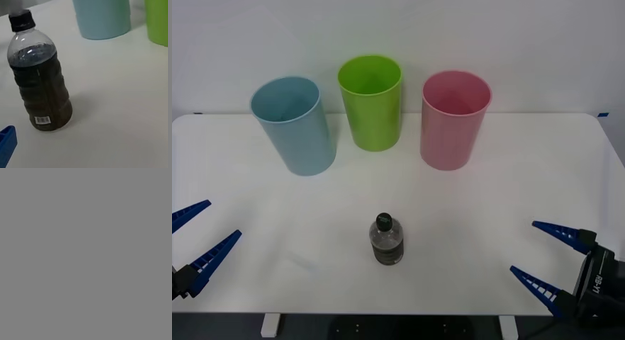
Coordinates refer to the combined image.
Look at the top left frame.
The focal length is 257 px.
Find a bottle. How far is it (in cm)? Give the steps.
Position in the image: (39, 80)
Edges: (14, 78), (60, 63)
Size in the image = sqrt((60 - 14)^2 + (78 - 63)^2) = 48 px
Physical size ≈ 6.6 cm
Distance = focal length * physical size / size in the image = 257 * 6.6 / 48 = 35.3 cm
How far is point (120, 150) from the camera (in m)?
0.344
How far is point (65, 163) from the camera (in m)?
0.337
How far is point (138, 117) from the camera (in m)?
0.397
